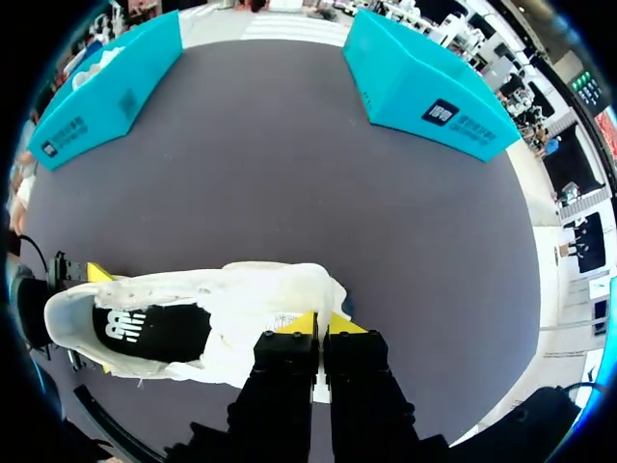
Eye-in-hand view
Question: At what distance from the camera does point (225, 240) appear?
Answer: around 19.3 centimeters

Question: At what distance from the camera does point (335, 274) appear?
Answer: around 21.3 centimeters

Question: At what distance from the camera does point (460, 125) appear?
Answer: around 26.2 centimeters

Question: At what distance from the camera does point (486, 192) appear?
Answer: around 33.7 centimeters

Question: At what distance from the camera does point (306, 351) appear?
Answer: around 7.4 centimeters

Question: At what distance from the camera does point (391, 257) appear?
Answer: around 23.5 centimeters

